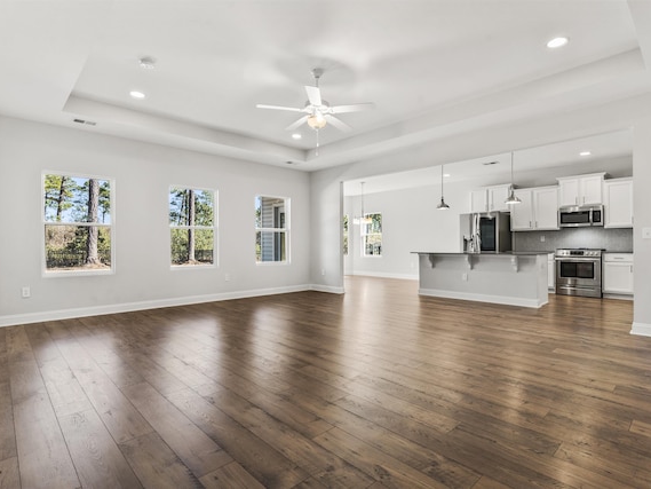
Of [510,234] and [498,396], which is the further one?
[510,234]

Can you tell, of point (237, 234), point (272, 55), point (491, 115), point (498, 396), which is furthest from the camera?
point (237, 234)

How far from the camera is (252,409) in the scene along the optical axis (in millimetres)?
2283

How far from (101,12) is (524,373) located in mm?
4163

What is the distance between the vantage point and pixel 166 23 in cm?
304

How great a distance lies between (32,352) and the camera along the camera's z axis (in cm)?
357

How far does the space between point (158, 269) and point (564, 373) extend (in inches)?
221

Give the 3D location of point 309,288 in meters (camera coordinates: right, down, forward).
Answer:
(-0.35, 0.97, 8.19)

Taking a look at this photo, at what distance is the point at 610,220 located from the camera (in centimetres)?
683

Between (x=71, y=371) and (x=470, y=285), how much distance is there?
5.92m

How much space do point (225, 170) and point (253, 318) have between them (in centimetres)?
313

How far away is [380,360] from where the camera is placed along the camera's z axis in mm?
3199

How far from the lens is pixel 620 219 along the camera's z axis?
6.72 meters

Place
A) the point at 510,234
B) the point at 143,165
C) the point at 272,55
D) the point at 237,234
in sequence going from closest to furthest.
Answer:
the point at 272,55 < the point at 143,165 < the point at 237,234 < the point at 510,234

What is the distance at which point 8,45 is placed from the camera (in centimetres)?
307

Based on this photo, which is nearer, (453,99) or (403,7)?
(403,7)

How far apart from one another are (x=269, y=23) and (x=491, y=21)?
6.04 feet

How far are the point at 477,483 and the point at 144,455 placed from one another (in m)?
1.56

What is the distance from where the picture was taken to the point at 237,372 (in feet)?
9.64

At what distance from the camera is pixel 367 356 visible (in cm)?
330

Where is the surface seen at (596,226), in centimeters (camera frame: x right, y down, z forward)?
(538, -36, 708)

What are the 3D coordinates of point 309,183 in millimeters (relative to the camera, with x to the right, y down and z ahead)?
(-354, -1372, 8247)

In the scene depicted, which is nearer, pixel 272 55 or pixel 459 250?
pixel 272 55
